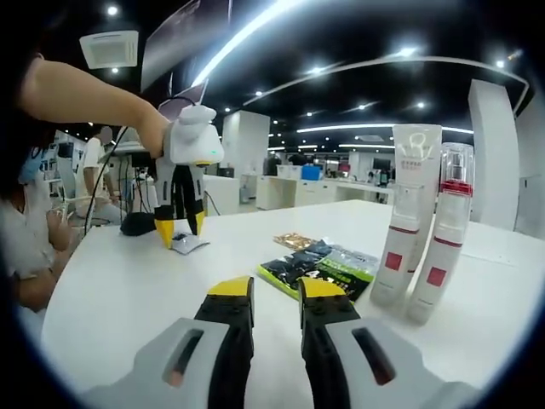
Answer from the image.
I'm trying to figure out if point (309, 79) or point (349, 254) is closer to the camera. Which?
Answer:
point (349, 254)
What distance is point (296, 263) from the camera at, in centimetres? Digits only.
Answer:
22.2
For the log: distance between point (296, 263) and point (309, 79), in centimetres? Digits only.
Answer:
379.7
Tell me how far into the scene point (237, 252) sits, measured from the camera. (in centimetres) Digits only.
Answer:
26.6
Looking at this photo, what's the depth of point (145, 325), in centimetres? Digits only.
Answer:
9.2
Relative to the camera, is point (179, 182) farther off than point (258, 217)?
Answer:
no
